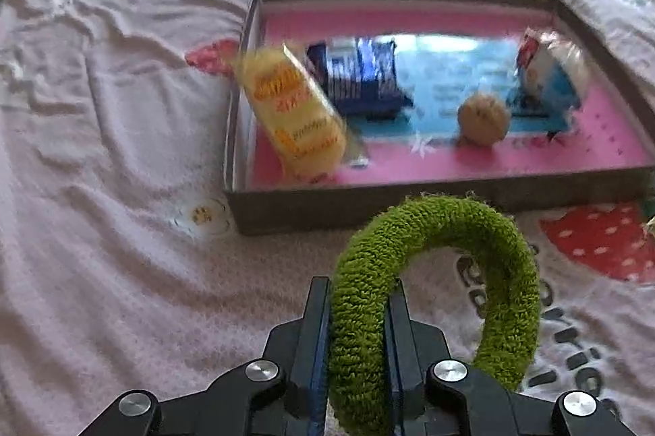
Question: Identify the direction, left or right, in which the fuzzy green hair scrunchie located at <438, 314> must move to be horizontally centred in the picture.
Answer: left

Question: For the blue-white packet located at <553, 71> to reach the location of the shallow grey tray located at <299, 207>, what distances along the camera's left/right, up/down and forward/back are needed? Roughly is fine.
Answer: 0.16 m left, 0.09 m down, 0.05 m back

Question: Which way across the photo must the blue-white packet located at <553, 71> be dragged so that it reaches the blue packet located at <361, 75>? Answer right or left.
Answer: left

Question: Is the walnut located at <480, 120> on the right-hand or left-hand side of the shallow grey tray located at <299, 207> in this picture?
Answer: right

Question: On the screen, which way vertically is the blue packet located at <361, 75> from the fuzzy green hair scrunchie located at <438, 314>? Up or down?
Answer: up

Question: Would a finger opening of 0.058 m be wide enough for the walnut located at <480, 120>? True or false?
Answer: true

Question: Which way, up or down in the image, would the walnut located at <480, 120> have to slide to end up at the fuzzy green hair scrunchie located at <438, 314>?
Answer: down

